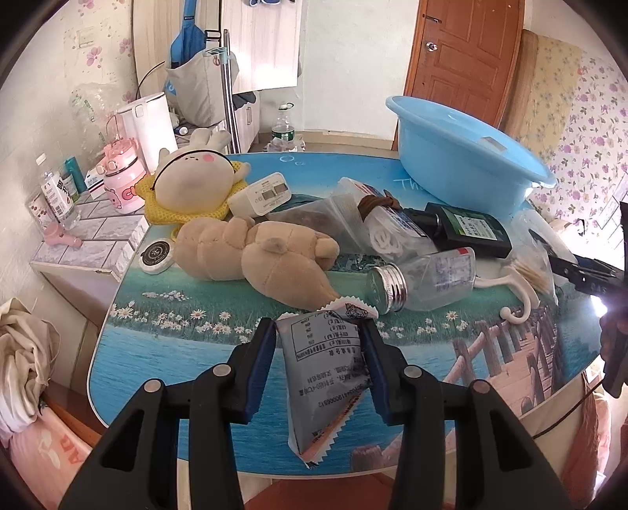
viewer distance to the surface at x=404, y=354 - 0.14 metres
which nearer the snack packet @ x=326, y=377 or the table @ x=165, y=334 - the snack packet
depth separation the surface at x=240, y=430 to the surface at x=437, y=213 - 0.10 metres
